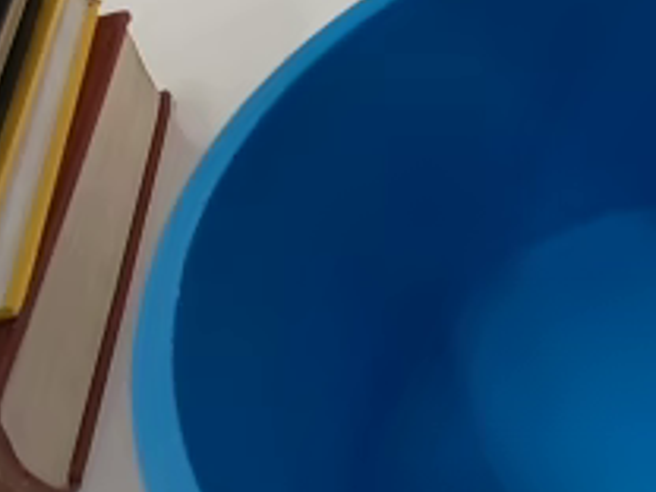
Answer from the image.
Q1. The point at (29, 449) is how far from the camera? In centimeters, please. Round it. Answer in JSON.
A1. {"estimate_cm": 25}

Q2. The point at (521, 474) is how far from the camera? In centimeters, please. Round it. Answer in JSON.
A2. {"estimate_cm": 20}

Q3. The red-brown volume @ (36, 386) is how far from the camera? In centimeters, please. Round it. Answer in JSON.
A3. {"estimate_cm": 26}

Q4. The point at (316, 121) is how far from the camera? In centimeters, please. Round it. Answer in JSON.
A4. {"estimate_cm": 18}

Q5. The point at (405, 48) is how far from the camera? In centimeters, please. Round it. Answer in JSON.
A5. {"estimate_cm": 19}

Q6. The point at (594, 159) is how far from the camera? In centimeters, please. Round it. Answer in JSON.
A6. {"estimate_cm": 23}

